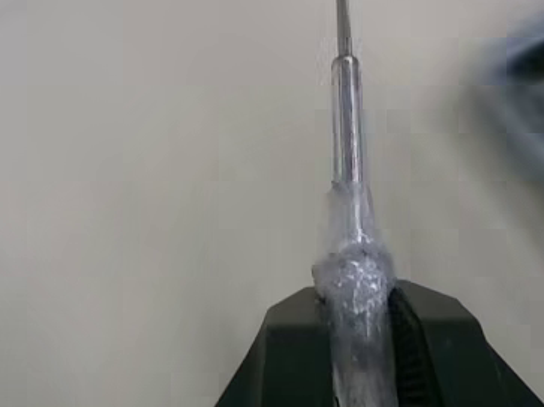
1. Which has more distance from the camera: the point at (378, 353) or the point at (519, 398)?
The point at (378, 353)
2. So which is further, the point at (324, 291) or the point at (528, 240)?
The point at (528, 240)
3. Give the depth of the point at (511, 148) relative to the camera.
189 millimetres
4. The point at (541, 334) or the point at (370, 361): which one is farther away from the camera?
The point at (541, 334)
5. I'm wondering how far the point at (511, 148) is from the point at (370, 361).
128 millimetres
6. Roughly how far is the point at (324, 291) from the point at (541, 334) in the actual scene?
104 millimetres
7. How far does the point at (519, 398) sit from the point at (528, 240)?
126 millimetres
